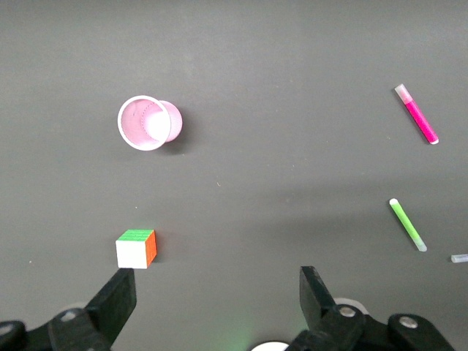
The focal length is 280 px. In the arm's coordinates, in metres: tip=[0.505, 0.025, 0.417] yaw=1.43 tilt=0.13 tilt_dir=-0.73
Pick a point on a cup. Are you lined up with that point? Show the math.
Cup: pixel (148, 121)
Going straight down, the gripper lands at: (246, 168)
Error right in the image: about -0.182 m
Error up in the image: about 0.099 m
Image right, in the arm's axes = (cos(yaw), sin(yaw)) = (cos(1.43), sin(1.43)) = (0.140, 0.990)
Image up, in the arm's axes = (-sin(yaw), cos(yaw)) = (-0.990, 0.140)
Move = error right * image right + error up * image up = -0.182 * (0.140, 0.990) + 0.099 * (-0.990, 0.140) = (-0.123, -0.166) m
New position = tip + move = (0.505, 0.025) + (-0.123, -0.166) = (0.382, -0.141) m
Distance to move = sqrt((-0.123)^2 + (-0.166)^2) = 0.207 m
Lined up (within 0.02 m)? 0.207 >= 0.02, so no
